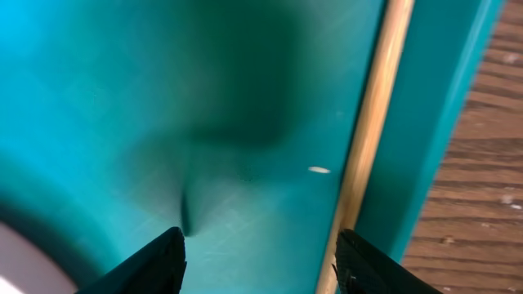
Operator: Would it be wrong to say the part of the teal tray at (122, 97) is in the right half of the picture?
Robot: Yes.
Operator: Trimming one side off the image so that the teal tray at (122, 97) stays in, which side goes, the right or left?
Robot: Right.
